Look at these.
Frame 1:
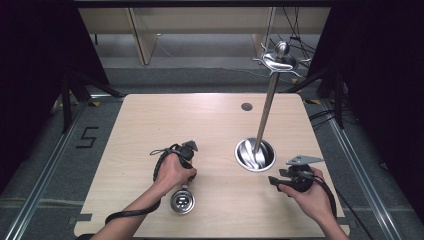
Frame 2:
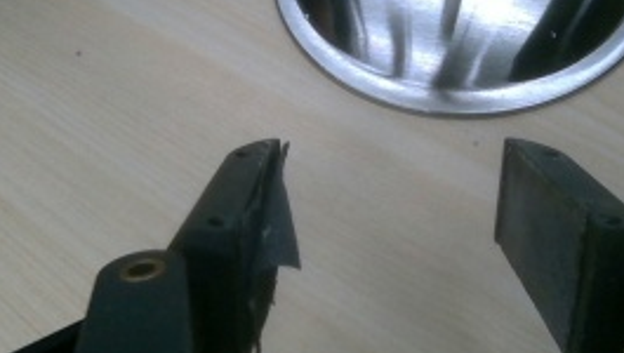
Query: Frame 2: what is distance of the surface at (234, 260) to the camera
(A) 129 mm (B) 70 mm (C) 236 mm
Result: B
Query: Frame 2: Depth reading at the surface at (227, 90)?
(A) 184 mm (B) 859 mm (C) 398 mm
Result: A
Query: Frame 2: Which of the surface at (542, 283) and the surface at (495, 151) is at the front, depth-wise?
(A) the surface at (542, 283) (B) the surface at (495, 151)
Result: A
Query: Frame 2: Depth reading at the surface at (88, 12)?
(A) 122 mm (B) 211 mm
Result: B
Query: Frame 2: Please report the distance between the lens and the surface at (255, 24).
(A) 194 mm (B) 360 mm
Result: A
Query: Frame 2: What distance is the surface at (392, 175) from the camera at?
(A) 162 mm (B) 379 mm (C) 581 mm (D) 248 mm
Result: A
